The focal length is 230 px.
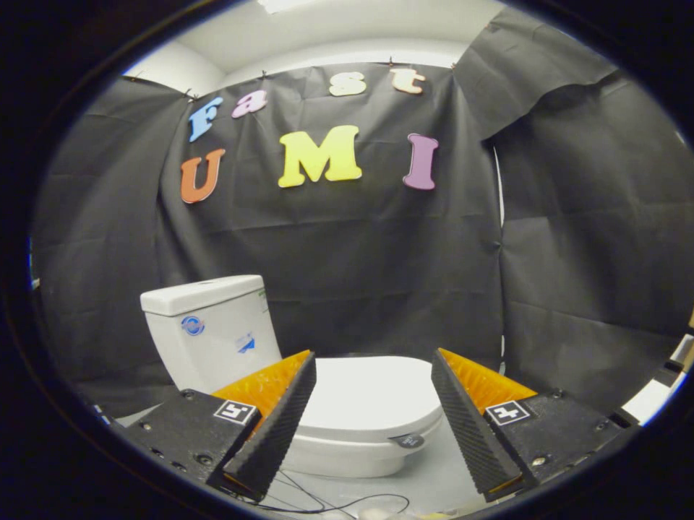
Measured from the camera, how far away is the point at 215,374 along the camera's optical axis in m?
0.377

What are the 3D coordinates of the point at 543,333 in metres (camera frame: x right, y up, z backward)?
(0.645, -0.286, -0.526)

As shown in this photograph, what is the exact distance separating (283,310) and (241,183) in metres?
0.768

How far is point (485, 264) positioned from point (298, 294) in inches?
34.26

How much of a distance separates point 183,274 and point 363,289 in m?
1.034

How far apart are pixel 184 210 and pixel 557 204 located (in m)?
1.714

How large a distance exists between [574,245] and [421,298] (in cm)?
74.0

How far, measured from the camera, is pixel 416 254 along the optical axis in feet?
3.348

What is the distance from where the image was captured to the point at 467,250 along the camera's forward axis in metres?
0.927

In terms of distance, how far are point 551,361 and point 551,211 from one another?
579 mm

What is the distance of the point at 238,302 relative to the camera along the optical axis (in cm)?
52.7

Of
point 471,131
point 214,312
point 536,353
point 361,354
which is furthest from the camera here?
point 361,354

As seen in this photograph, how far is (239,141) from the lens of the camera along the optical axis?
1.028 m

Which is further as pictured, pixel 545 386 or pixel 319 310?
pixel 319 310

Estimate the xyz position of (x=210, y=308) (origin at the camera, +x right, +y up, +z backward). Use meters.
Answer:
(-0.295, -0.114, -0.420)

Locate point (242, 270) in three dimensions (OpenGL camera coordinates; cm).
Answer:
(-53.4, -5.8, -109.9)

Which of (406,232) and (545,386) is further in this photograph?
(406,232)

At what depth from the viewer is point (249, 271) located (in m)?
1.098

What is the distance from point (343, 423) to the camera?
1.087 feet

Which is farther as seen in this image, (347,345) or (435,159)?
(347,345)

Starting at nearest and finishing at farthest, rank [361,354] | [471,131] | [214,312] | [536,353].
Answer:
[214,312] < [536,353] < [471,131] < [361,354]

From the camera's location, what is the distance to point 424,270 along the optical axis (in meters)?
1.026

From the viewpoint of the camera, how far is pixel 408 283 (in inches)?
41.14
